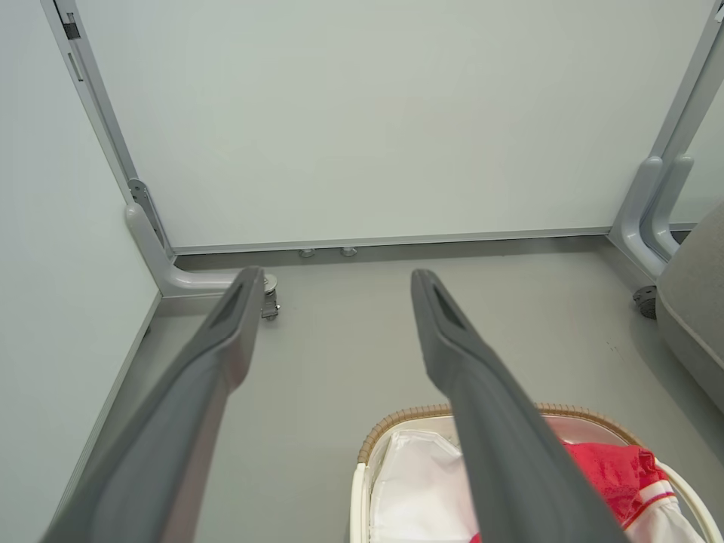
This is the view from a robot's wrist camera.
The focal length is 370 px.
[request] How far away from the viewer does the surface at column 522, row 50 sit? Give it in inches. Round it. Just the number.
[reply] 22
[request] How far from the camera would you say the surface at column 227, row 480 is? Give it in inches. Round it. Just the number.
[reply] 19
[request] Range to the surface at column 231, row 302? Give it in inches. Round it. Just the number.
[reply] 3
